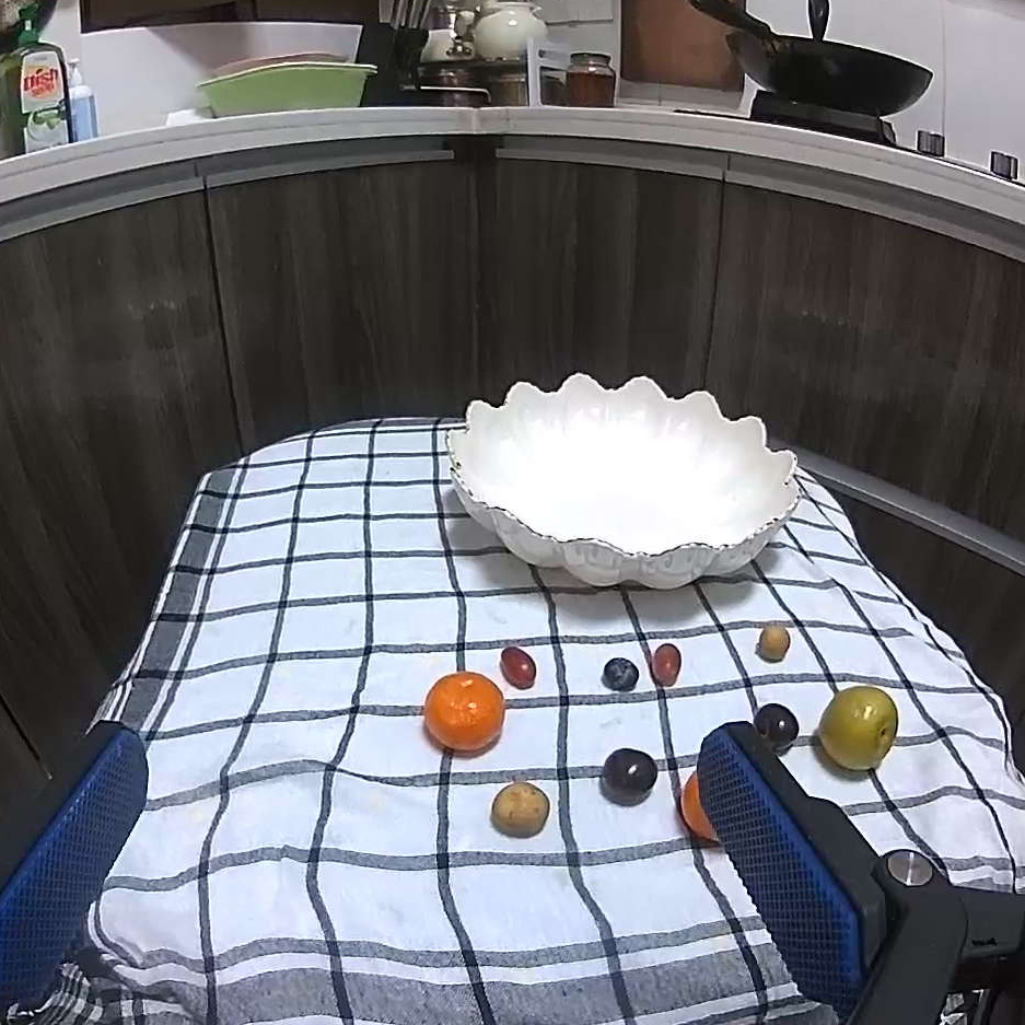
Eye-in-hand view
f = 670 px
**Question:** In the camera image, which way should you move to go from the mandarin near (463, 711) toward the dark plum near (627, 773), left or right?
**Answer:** right

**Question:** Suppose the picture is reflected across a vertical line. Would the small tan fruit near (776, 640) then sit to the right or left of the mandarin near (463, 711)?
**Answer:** left

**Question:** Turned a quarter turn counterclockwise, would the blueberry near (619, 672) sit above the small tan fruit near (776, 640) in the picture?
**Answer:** no

